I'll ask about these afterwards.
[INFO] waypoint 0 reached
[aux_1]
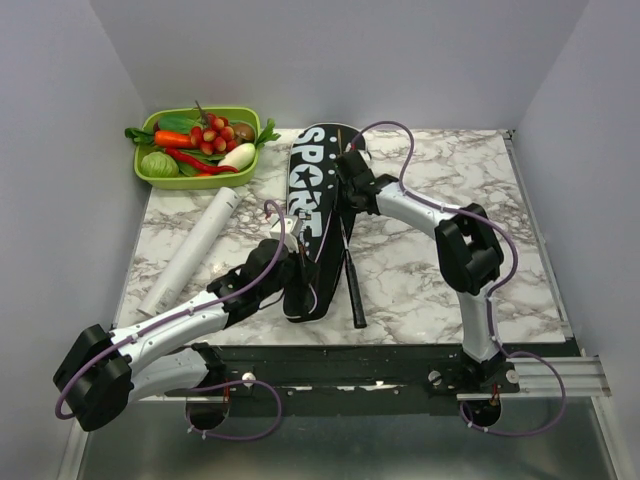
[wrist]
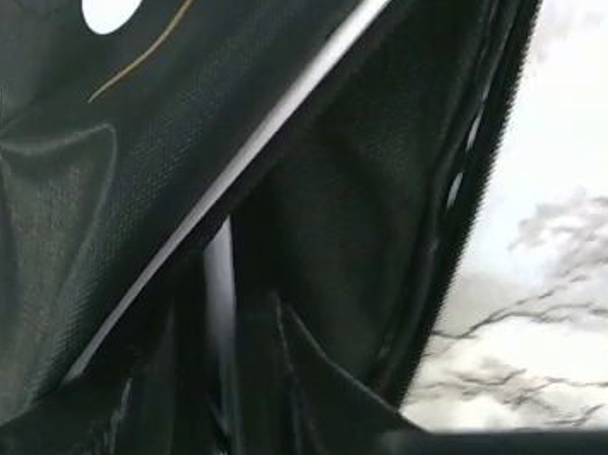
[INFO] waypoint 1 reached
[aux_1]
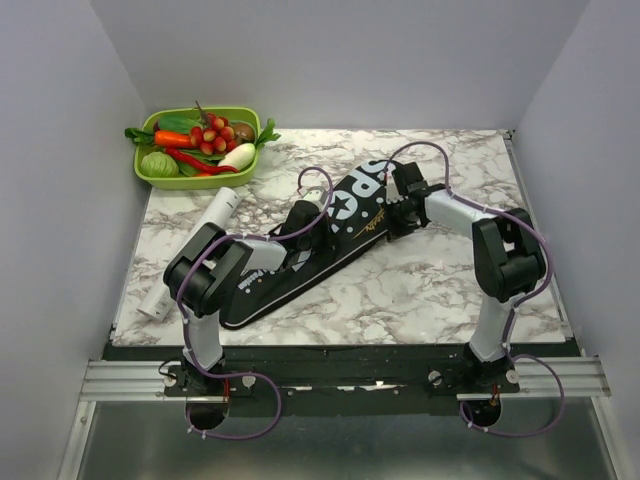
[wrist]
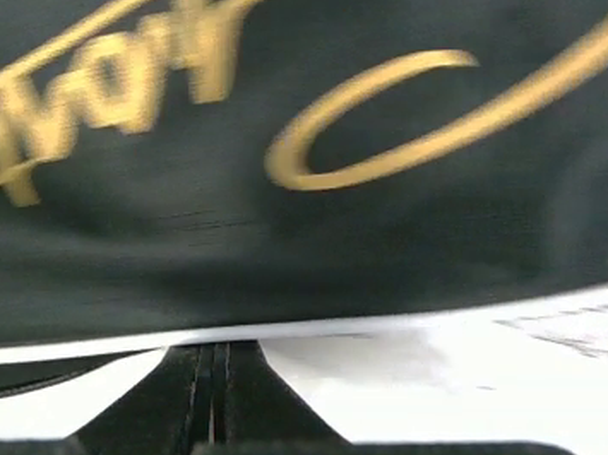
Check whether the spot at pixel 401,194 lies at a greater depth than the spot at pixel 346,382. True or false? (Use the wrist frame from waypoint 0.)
True.
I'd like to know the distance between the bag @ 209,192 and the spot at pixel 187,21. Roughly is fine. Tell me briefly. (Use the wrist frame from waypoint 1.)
That's roughly 0.03 metres.
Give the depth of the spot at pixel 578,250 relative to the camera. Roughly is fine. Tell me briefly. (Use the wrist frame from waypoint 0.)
Its depth is about 0.18 metres.
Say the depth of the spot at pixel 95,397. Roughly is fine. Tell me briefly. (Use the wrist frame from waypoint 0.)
Somewhere near 0.09 metres.
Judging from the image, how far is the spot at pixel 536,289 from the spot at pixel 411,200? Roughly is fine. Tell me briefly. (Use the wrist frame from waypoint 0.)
Best guess: 0.04 metres.
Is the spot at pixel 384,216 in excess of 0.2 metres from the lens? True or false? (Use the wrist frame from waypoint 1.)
False.
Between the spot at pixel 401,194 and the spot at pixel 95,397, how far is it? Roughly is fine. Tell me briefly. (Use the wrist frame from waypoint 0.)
Roughly 0.11 metres.
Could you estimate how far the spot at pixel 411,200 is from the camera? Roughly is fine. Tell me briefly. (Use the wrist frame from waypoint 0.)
Close to 0.18 metres.
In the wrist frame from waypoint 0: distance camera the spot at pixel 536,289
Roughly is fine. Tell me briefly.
The depth is 0.18 metres.
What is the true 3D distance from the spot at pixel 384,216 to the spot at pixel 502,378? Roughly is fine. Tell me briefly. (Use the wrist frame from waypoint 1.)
Best guess: 0.06 metres.
